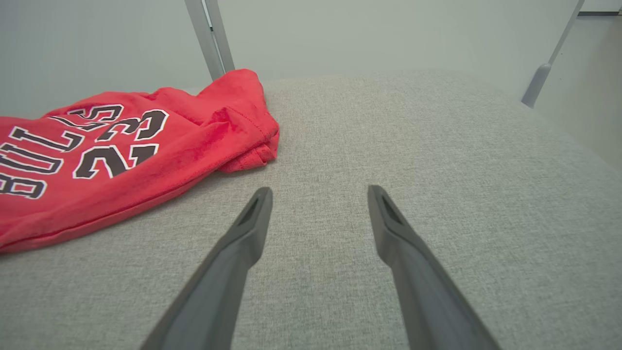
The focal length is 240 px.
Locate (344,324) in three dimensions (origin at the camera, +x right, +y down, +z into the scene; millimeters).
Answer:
(19, 83, 131)

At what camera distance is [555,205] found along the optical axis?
0.586 feet

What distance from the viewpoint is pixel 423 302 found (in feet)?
0.201

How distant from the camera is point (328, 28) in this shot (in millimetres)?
626

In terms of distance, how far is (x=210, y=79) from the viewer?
2.263ft

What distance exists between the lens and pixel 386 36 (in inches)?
25.34

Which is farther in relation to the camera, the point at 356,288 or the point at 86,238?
the point at 86,238

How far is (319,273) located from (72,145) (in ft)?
0.943

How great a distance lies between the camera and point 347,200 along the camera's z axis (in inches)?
7.38

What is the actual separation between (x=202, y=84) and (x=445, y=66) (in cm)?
71.8

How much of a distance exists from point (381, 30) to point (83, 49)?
31.46 inches

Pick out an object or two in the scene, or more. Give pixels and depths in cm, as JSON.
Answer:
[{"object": "slanted metal leg", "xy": [537, 82], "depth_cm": 72.3}]

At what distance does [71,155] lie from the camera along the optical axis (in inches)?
9.14

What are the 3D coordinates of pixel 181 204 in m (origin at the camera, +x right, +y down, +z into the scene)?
(-0.103, 0.024, 0.191)

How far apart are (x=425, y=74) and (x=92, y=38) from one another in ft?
2.651

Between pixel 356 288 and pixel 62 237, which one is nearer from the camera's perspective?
pixel 356 288

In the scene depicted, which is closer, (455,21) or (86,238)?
(86,238)

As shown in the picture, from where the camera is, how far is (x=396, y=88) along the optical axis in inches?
13.15
